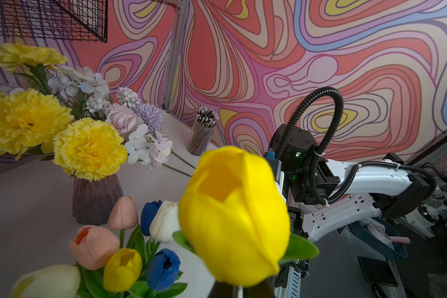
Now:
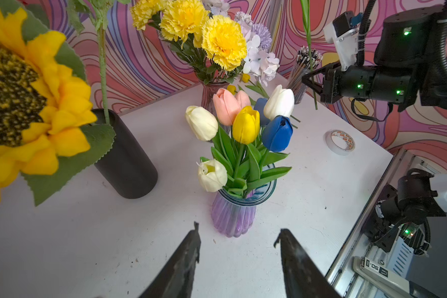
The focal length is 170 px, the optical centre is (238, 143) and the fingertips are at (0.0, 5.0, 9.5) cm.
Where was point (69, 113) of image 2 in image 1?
out of view
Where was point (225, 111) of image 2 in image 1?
[90, 257]
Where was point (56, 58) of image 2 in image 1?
out of view
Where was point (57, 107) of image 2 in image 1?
out of view
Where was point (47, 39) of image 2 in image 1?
out of view
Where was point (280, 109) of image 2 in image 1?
[167, 231]
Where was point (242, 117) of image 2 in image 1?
[114, 271]
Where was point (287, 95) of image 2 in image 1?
[173, 214]
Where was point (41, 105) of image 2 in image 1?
out of view
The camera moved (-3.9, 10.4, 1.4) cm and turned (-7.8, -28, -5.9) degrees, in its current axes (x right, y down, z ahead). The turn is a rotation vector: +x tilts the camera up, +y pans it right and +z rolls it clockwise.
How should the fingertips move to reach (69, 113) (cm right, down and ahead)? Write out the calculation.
Match in image 1: out of view, so can't triangulate
Depth ≈ 8.6 cm
Right of the camera = (x - centre x) * depth / focal length = (69 - 238) * 8.6 / 170 = -8.5 cm
Down from the camera = (y - centre y) * depth / focal length = (113 - 143) * 8.6 / 170 = -1.5 cm
From the fingertips = (right, down, depth) - fingertips = (-8.5, -1.5, 8.6) - (0.0, 5.0, 9.5) = (-8.5, -6.5, -0.9) cm
Would the fingertips close on that exact spot? no
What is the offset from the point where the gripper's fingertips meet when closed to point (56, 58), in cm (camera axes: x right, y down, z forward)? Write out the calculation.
Match in image 1: out of view, so can't triangulate
Depth ≈ 10.4 cm
Right of the camera ≈ -11.2 cm
Down from the camera ≈ -4.9 cm
From the fingertips = (right, down, depth) - fingertips = (-11.2, -4.9, 10.4) - (0.0, 5.0, 9.5) = (-11.2, -9.9, 0.9) cm
Would the fingertips close on that exact spot? no
